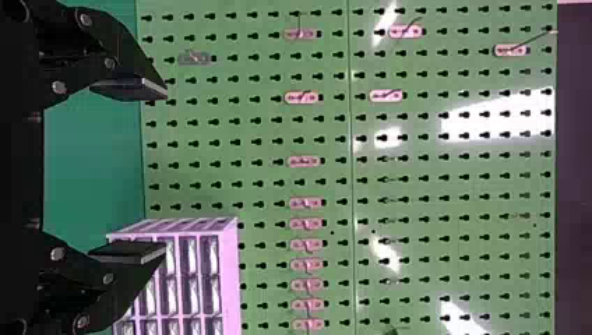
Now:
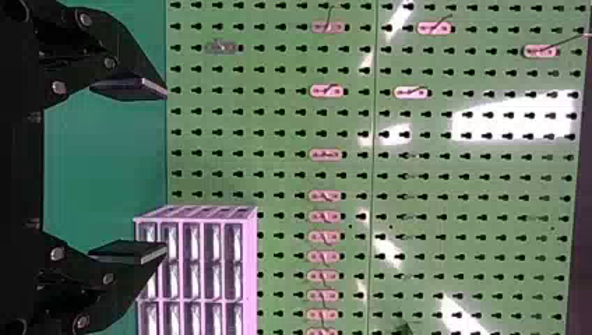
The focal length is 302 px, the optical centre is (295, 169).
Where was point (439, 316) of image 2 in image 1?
[427, 320]
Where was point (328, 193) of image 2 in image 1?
[308, 200]
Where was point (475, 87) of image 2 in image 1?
[449, 87]
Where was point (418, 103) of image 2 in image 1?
[393, 106]
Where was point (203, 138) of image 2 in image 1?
[179, 150]
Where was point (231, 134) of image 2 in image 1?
[207, 145]
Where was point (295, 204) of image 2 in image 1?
[275, 213]
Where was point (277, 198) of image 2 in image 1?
[256, 208]
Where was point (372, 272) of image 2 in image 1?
[356, 279]
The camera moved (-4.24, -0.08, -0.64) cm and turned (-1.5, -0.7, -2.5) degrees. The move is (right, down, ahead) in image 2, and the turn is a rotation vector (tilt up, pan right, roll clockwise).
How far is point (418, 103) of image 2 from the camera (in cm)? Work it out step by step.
Same point in image 1: (393, 106)
Lens distortion: small
With the camera's turn undone = (393, 106) rotated by (1.5, 0.7, 2.5) degrees = (401, 102)
Parallax in x = 401 - 418 = -17 px
Pixels from centre = 401 - 295 = 106 px
Depth = (focal length × move right - pixels from centre × move ahead) / parallax = (302 × (-4.24) - 106 × (-0.64)) / (-17) = (-1280.48 - (-67.84)) / (-17) = -1212.64 / (-17) = 71.3 cm
